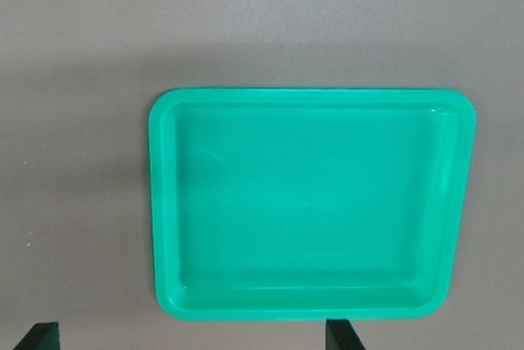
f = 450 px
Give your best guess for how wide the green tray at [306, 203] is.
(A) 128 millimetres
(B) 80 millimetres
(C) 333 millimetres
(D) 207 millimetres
(C) 333 millimetres
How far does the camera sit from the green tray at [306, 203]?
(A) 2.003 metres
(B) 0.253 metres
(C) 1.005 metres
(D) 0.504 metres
(D) 0.504 metres
